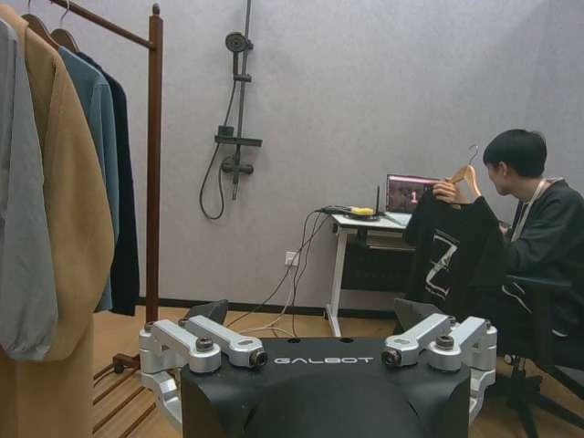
Looking at the garment seen at [453, 251] and the spot at [467, 24], the one further back is the spot at [467, 24].
The depth of the spot at [354, 238] is 1.89 m.
The garment seen at [453, 251] and the spot at [54, 389] are 1.12 m apart.
Seen from the camera, of the spot at [318, 30] and the spot at [54, 389] the further one is the spot at [318, 30].
